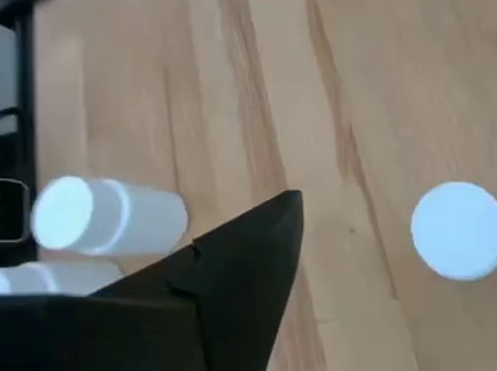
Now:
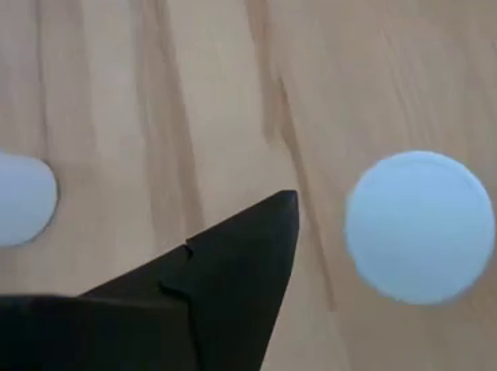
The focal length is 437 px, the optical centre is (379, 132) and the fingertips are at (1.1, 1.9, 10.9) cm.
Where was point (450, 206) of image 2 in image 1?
[478, 218]
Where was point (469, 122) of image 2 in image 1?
[492, 160]
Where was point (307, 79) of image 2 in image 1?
[370, 130]
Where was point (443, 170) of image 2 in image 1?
[475, 195]
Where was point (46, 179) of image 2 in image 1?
[179, 207]
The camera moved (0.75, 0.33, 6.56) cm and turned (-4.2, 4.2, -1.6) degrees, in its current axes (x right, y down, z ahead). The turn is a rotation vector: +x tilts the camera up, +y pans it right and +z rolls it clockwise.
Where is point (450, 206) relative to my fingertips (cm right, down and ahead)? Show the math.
In image 1: (478, 218)
Lens distortion: small, but there's too little parallax to triangulate reliably
Estimated depth ≈ 9.8 cm
Right of the camera = (x - centre x) · depth / focal length = (450 - 379) · 9.8 / 437 = 1.6 cm
Down from the camera = (y - centre y) · depth / focal length = (206 - 132) · 9.8 / 437 = 1.7 cm
Offset = (right, down, depth) - fingertips = (1.6, 1.7, 9.8) - (1.1, 1.9, 10.9) = (0.5, -0.2, -1.1) cm
Between the fingers? yes
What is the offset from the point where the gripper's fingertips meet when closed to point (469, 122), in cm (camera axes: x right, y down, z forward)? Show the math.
In image 1: (492, 160)
Lens distortion: small
Without the rotation = (492, 160) rotated by (4.2, -4.2, 1.6) degrees = (458, 130)
Parallax in x = 458 - 469 = -11 px
Pixels from centre = 458 - 379 = 79 px
Depth = (focal length · move right - pixels from centre · move ahead) / parallax = (437 · 0.75 - 79 · 6.56) / (-11) = (327.75 - 518.24) / (-11) = -190.49 / (-11) = 17.3 cm
Right of the camera = (x - centre x) · depth / focal length = (469 - 379) · 17.3 / 437 = 3.6 cm
Down from the camera = (y - centre y) · depth / focal length = (122 - 132) · 17.3 / 437 = -0.4 cm
Offset = (right, down, depth) - fingertips = (3.6, -0.4, 17.3) - (1.1, 1.9, 10.9) = (2.5, -2.3, 6.4) cm
Between the fingers? no
